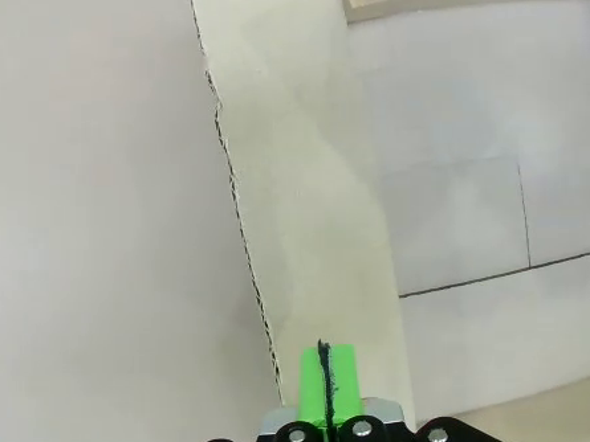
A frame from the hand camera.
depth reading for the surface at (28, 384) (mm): 433
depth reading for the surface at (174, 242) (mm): 393
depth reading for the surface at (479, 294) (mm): 376
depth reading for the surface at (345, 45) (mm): 256
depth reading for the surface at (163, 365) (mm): 412
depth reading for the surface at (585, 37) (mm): 335
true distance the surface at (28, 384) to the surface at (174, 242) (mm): 241
